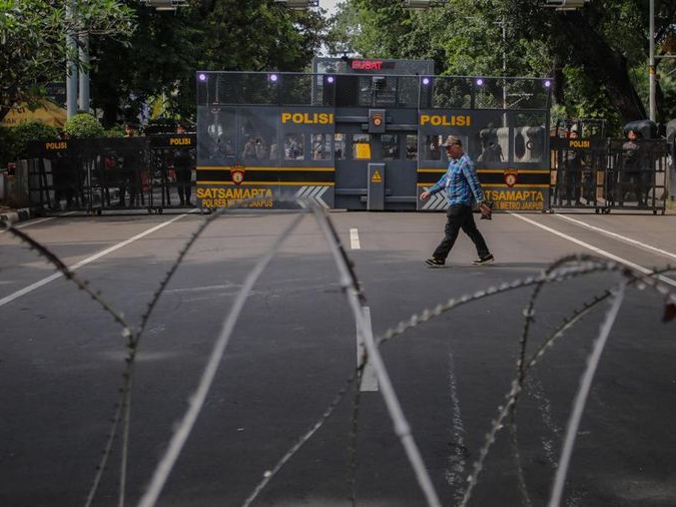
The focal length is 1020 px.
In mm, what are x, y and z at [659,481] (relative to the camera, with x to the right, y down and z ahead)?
(1639, 1162, 5146)

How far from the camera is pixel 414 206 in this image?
80.1ft

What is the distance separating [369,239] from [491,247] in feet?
7.05

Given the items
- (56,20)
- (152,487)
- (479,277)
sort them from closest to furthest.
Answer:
(152,487)
(479,277)
(56,20)

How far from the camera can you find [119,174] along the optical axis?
24237 mm

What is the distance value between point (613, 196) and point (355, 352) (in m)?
18.9

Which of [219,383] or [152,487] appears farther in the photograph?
[219,383]

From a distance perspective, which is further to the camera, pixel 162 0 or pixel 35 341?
pixel 162 0

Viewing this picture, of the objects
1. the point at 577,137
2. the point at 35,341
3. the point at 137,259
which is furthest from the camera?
the point at 577,137

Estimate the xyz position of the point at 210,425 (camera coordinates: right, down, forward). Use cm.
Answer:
(-76, 103, 617)

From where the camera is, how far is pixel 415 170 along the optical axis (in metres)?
24.4

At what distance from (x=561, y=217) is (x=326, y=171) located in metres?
5.62

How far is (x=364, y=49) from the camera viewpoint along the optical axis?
252 feet

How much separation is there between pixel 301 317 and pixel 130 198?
1543cm

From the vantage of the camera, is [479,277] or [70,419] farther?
[479,277]

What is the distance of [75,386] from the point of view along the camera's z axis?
23.6ft

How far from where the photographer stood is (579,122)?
32.3 metres

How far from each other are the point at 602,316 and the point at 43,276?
696 cm

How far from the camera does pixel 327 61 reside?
27.4 m

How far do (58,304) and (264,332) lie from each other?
2858 mm

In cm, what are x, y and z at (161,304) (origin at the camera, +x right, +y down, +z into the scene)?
(-183, 52, 1066)

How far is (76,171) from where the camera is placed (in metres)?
24.1

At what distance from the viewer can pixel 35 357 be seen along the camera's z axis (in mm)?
8172
